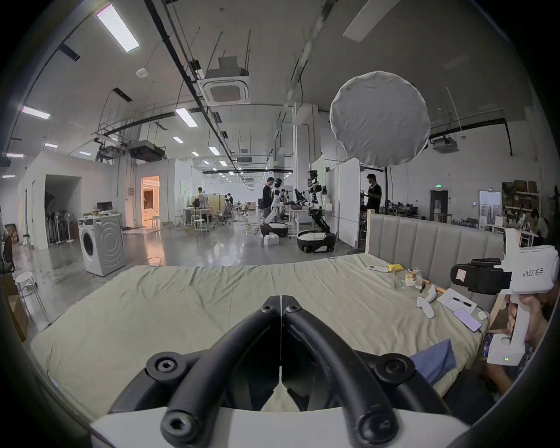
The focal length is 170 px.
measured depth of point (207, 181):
694 cm
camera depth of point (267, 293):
77 cm
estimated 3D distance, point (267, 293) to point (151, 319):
55 cm
